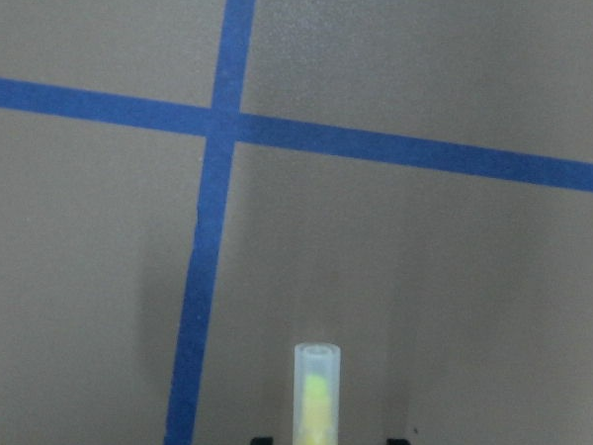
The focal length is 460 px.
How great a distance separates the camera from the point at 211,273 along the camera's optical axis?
0.161m

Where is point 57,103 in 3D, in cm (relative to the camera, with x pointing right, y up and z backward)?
(-8.3, 4.2, -15.7)

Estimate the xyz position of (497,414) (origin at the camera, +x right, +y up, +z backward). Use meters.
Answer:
(0.073, -0.070, -0.167)

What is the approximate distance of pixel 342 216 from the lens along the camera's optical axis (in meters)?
0.162

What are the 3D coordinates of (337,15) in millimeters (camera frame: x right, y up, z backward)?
(14, 73, -159)

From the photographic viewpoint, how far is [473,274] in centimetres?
16.5

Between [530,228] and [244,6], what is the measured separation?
0.422 feet

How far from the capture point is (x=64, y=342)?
16.0cm

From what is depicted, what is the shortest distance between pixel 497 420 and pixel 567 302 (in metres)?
0.050

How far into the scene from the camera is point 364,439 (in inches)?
6.53

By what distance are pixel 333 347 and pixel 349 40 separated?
10.8 centimetres

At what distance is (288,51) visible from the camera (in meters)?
0.159

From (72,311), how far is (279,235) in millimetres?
78

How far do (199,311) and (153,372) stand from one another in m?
0.027

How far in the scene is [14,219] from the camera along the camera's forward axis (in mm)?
158

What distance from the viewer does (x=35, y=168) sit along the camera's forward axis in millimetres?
158

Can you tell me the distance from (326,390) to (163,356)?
0.058 metres

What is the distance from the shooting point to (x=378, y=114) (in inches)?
6.35
